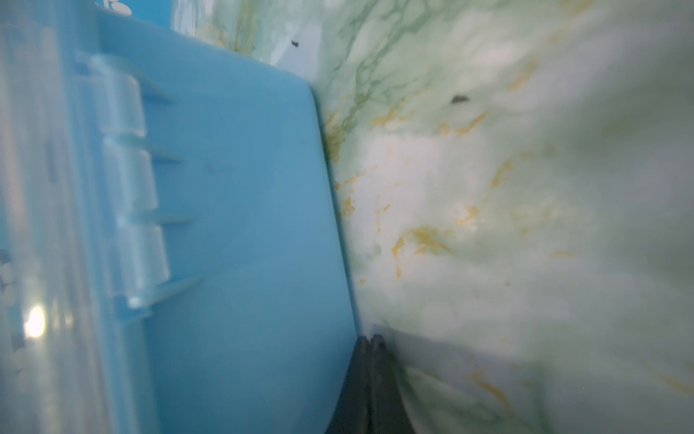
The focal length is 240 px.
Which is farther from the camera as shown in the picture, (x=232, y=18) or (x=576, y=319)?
(x=232, y=18)

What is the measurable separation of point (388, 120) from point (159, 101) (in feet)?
0.212

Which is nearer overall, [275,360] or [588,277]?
[588,277]

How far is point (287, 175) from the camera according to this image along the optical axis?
0.088 m

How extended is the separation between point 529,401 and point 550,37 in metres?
0.082

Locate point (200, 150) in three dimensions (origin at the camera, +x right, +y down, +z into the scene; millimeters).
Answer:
(-46, -16, 67)

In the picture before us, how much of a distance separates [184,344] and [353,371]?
4.5cm

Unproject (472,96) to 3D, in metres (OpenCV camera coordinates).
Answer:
(0.028, -0.028, 0.064)

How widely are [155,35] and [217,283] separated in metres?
0.064

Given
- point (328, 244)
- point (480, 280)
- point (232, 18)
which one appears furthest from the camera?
point (232, 18)

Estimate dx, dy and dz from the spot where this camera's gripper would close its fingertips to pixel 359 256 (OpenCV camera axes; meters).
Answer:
(-0.002, -0.033, 0.007)

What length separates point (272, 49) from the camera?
0.456ft

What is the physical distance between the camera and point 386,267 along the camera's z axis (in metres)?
0.092

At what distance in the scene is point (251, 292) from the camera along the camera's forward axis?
0.070m

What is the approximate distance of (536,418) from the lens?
0.062 meters

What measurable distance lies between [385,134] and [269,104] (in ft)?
0.142

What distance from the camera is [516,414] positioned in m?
0.065

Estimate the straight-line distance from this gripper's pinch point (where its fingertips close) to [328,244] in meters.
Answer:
0.040

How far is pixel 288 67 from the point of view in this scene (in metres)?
0.128

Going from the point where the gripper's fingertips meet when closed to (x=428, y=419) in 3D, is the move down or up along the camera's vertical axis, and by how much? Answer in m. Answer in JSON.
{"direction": "down", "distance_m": 0.018}

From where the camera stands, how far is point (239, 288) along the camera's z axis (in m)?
0.068

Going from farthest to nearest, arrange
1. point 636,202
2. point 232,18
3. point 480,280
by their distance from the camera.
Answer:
point 232,18 > point 480,280 > point 636,202

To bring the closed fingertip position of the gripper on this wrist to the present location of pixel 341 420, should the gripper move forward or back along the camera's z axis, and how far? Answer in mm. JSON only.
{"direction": "back", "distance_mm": 37}

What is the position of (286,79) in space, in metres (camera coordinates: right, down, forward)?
(-0.032, -0.049, 0.096)

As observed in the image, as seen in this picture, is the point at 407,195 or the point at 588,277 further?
the point at 407,195

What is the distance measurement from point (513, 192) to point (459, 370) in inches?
2.12

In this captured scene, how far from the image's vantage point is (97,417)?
4.9cm
